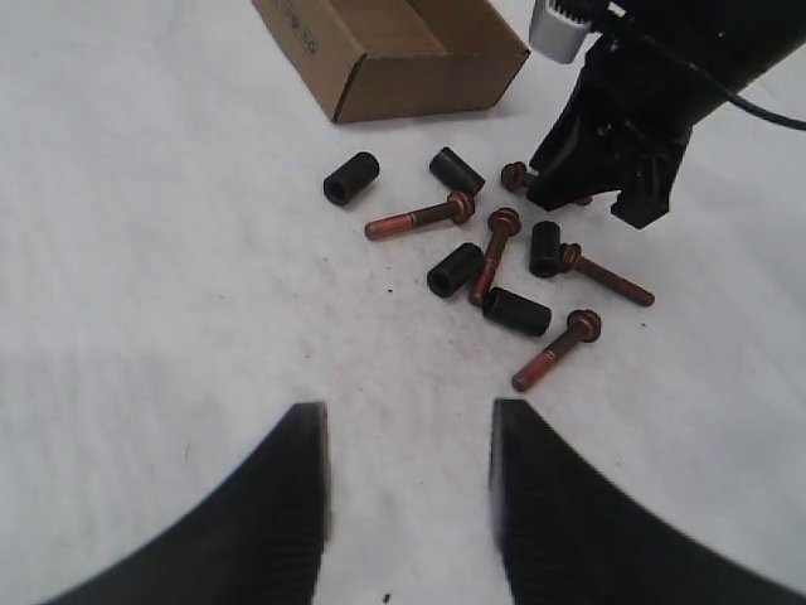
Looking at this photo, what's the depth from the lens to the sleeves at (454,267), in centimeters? 32.5 cm
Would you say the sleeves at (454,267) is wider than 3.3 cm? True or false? false
